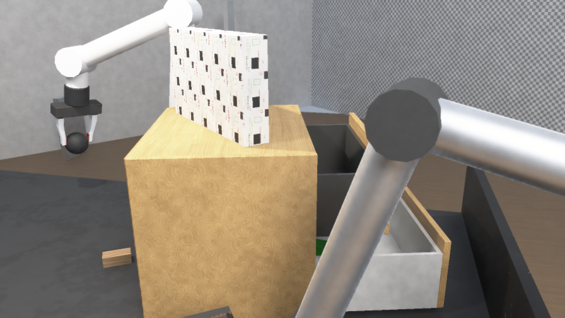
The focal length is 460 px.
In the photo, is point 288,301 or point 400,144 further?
point 288,301

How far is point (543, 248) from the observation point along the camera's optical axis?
241.5 centimetres

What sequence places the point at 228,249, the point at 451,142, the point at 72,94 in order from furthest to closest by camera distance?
the point at 72,94, the point at 228,249, the point at 451,142

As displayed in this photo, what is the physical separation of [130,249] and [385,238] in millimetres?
610

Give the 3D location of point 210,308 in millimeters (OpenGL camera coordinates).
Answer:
(-128, -268, -832)

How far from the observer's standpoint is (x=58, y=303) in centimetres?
92.8

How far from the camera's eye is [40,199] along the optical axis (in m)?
1.425

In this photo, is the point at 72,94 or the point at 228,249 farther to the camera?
the point at 72,94

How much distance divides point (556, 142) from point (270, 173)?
1.374 feet

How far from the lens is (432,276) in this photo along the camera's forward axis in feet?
2.825

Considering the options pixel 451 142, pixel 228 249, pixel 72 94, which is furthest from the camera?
pixel 72 94

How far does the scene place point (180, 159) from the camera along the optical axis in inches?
29.12

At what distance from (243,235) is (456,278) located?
0.508 metres

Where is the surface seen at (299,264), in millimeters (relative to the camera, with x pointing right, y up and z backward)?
(30, -184, -812)

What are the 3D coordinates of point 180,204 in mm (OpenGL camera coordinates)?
(-168, -75, -764)

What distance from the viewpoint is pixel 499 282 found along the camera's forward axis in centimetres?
82.2

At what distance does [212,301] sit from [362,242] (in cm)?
37.5

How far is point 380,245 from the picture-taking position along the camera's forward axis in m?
1.106

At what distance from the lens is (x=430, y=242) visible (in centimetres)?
88.7

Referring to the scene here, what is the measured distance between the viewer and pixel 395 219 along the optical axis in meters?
1.121

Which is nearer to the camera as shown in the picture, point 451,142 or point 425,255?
point 451,142

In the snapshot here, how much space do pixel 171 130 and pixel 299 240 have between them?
0.332m

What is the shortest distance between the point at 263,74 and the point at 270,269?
335mm
